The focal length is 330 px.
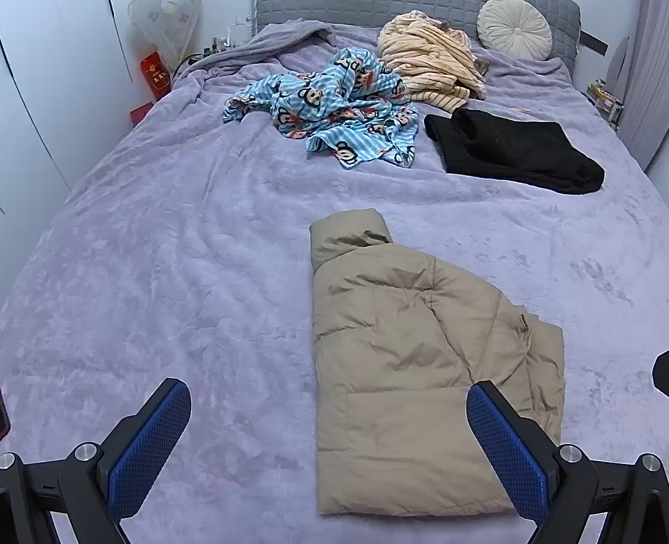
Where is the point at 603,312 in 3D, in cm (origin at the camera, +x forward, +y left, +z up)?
(45.2, -49.0, -6.6)

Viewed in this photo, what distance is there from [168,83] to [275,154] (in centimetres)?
161.8

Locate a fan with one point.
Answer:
(168,13)

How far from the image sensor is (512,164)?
661 millimetres

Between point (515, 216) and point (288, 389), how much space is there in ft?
1.723

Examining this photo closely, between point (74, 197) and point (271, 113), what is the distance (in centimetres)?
53.5

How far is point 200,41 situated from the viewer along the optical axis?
5.082 feet

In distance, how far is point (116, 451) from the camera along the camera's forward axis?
0.213 ft

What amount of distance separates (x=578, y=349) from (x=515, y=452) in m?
0.491

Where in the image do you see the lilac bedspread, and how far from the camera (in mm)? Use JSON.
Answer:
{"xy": [173, 263], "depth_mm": 497}

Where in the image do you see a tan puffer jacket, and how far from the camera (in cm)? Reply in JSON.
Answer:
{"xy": [410, 365], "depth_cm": 31.3}

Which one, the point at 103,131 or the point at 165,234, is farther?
the point at 103,131

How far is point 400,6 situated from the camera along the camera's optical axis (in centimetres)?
114.2

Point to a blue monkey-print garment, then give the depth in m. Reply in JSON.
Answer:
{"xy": [335, 113], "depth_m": 0.710}

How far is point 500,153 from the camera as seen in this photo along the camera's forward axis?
0.650 metres

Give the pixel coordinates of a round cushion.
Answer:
(515, 27)

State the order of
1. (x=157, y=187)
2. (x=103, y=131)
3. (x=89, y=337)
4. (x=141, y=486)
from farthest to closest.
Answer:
(x=103, y=131), (x=157, y=187), (x=89, y=337), (x=141, y=486)

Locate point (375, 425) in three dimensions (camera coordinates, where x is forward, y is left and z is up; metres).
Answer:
(0.285, -0.039, -0.143)

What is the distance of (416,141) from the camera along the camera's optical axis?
74.3 centimetres

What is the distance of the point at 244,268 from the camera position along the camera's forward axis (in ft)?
1.646

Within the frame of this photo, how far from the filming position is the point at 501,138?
0.658 meters

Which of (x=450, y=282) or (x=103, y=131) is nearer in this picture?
(x=450, y=282)

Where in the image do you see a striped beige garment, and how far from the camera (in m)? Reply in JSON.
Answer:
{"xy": [431, 59], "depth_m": 0.844}
